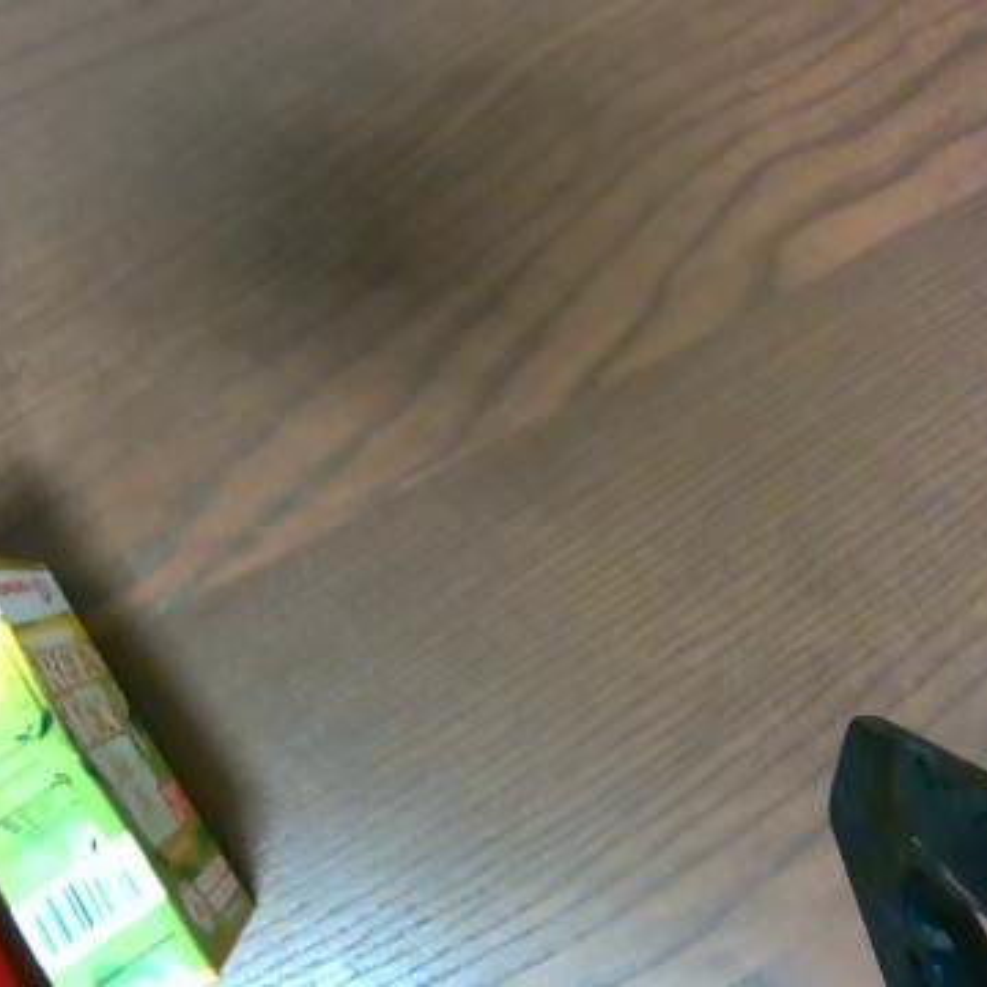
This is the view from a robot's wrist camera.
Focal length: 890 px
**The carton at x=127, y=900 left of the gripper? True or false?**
true

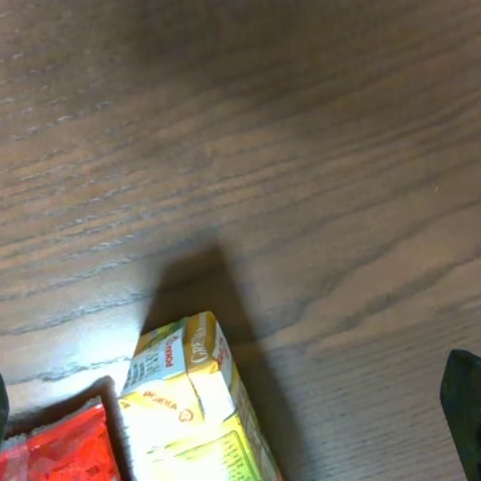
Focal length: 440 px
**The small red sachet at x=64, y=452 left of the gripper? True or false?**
true

